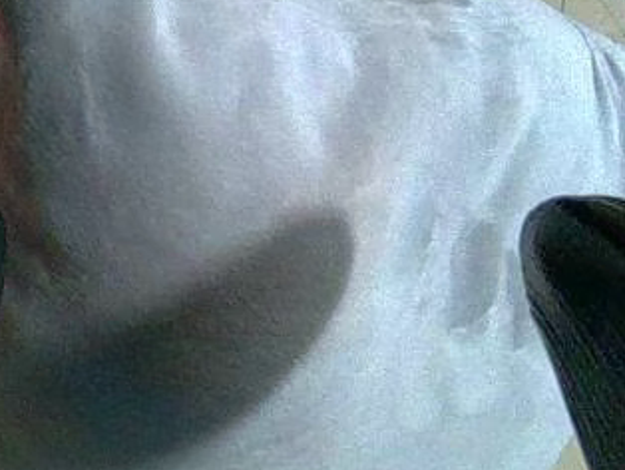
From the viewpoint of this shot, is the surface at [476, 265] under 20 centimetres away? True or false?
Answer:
true
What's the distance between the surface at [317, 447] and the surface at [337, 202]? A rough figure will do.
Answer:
5 centimetres
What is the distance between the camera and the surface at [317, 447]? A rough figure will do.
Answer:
16 centimetres
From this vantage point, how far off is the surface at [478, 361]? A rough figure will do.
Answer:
18 centimetres
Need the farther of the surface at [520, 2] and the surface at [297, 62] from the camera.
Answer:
the surface at [520, 2]
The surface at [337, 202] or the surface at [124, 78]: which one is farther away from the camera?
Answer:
the surface at [337, 202]
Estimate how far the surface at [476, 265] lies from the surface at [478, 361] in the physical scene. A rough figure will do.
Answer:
3 centimetres
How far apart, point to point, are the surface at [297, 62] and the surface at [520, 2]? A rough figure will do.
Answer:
8 centimetres
